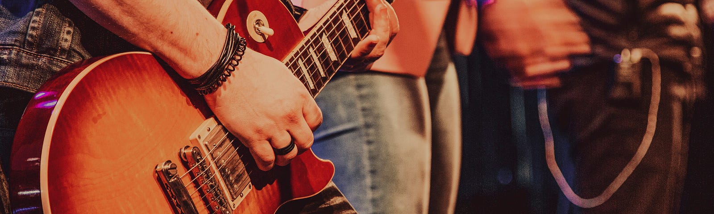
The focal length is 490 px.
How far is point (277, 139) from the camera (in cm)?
50.8
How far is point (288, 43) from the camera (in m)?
0.59
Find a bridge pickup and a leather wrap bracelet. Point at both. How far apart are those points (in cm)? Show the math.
Bridge pickup: pixel (223, 160), depth ≈ 48.6 cm
Leather wrap bracelet: pixel (221, 63), depth ≈ 46.8 cm
Offset across the image ≈ 9.4 cm
Depth offset = 48.6 − 46.8 = 1.8 cm
Total distance = √(offset across the image² + depth offset²) = √(9.4² + 1.8²) = 9.6 cm
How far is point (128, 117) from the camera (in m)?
0.41
